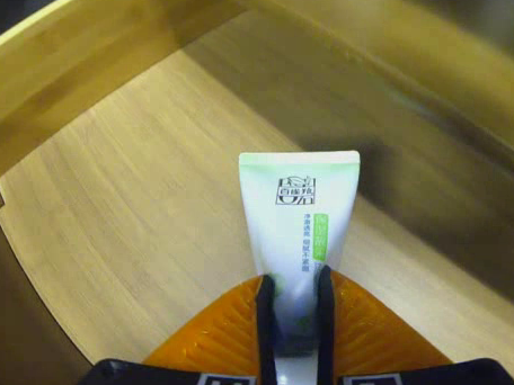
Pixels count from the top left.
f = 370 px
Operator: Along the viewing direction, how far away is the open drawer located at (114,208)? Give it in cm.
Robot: 22.8 centimeters, roughly.
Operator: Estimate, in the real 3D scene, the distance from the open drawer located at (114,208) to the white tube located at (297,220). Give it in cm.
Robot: Roughly 13.8 centimeters.
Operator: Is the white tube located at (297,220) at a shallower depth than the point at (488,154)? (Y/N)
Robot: N
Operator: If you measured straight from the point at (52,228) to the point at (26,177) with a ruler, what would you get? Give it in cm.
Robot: Best guess: 5.7 centimeters.
